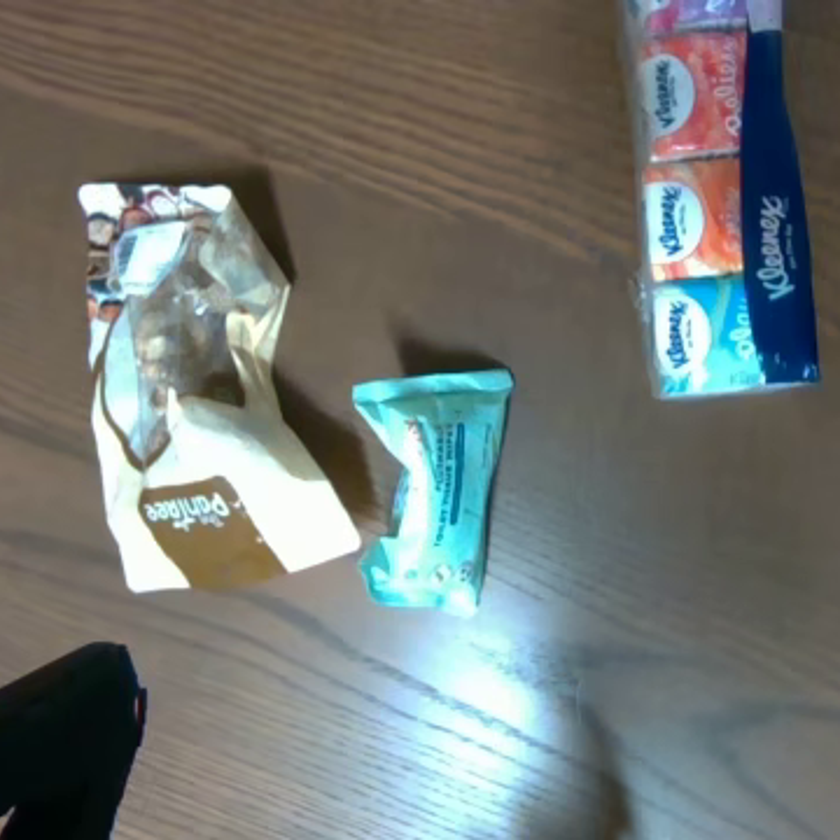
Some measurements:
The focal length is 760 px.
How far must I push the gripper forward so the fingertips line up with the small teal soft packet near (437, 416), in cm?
26.1 cm
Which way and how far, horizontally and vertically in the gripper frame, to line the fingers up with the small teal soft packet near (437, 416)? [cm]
left by 2.9 cm, down by 8.8 cm
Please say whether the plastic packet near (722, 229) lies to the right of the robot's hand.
yes
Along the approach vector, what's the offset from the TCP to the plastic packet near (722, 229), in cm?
27.1 cm
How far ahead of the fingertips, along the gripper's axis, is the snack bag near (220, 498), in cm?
25.3 cm
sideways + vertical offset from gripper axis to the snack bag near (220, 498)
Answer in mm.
left by 139 mm, down by 130 mm
